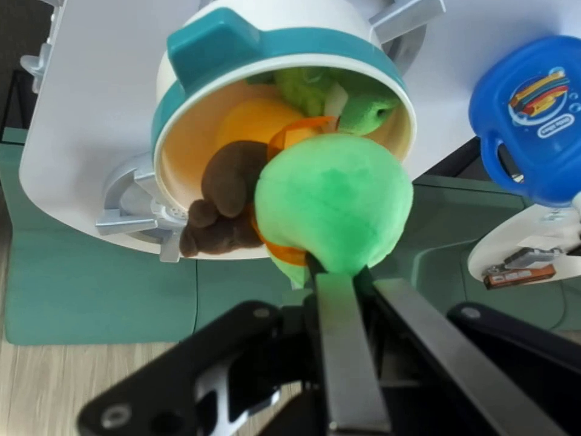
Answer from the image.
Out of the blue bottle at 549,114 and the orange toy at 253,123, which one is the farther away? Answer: The blue bottle
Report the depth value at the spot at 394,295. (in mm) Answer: Roughly 136 mm
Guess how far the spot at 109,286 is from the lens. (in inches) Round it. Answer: Roughly 70 in
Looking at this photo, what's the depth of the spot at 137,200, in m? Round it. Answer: Roughly 0.34 m
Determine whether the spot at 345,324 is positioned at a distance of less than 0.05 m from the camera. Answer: No
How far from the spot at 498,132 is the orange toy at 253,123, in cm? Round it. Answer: Roughly 16 cm
